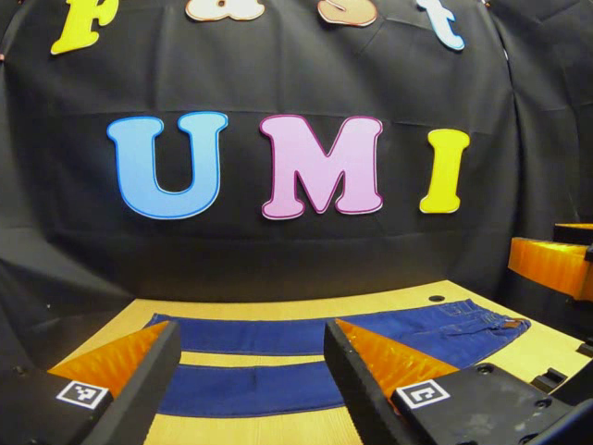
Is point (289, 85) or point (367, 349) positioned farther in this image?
point (289, 85)

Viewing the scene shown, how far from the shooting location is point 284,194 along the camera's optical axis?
821 mm

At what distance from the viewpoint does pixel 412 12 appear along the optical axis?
0.746m

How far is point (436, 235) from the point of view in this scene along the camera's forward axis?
38.10 inches

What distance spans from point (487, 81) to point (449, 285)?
34.67 inches

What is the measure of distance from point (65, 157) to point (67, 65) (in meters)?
0.343

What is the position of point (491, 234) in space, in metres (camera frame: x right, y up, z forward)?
(0.798, -0.080, 1.018)

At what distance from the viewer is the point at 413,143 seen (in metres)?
0.865

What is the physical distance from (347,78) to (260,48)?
0.906ft

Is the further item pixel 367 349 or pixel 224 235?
pixel 224 235

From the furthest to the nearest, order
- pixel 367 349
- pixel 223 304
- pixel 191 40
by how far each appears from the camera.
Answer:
pixel 223 304 → pixel 191 40 → pixel 367 349

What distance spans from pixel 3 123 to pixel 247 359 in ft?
3.535

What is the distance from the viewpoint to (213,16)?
2.107 ft

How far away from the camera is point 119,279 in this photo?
2.677 ft

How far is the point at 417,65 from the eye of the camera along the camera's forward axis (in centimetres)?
79.0

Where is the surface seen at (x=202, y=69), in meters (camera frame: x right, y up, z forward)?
(-0.251, 0.477, 0.685)

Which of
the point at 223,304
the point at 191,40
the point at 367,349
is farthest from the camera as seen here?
the point at 223,304

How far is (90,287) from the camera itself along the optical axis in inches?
31.80

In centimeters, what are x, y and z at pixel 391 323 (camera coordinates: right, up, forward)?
(26.6, -31.5, 74.2)

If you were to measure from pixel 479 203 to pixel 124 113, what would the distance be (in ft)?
4.081

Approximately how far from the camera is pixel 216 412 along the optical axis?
39.9cm

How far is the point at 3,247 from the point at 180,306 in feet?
2.053

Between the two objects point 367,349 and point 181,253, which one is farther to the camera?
point 181,253
